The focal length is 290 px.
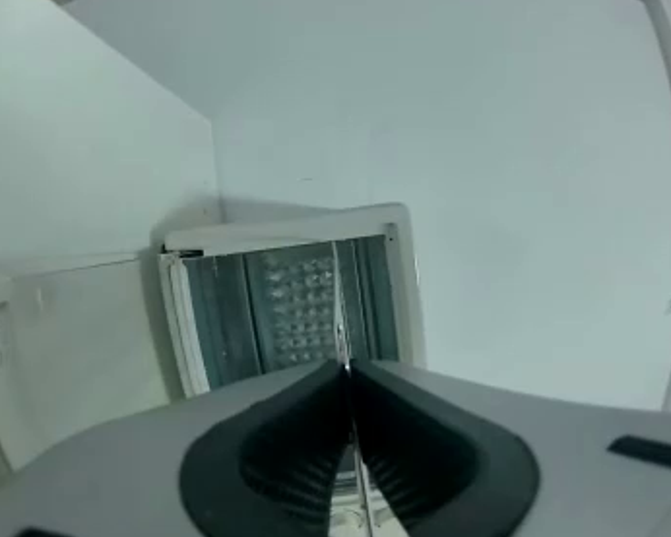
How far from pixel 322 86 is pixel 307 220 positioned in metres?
0.35

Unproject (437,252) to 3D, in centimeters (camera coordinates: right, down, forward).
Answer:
(19.6, -2.6, 54.7)

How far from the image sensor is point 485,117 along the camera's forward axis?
0.50 metres

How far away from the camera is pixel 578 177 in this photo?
20.96 inches

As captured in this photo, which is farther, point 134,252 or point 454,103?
point 454,103

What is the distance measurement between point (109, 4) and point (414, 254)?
2.683 ft

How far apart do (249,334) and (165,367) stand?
215mm

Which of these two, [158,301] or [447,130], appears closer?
[158,301]

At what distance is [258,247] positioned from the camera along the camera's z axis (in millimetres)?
277

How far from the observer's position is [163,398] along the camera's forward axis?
0.27 metres

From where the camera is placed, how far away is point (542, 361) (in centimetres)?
61.8

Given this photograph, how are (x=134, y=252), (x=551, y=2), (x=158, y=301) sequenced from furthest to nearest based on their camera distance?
(x=551, y=2)
(x=158, y=301)
(x=134, y=252)

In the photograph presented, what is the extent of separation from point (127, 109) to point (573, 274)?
862mm

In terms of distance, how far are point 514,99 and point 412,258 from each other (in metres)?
0.50

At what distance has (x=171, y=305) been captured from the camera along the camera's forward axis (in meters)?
0.28

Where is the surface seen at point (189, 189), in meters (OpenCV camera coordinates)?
(-0.211, -0.108, 0.382)

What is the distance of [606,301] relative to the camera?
602 millimetres

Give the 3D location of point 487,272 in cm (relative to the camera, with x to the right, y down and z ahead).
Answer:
(30.9, 1.5, 56.2)

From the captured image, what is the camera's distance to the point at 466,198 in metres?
0.53

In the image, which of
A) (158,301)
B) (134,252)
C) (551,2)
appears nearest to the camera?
(134,252)

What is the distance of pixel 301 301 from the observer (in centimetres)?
53.0

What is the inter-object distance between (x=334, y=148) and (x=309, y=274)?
0.23m
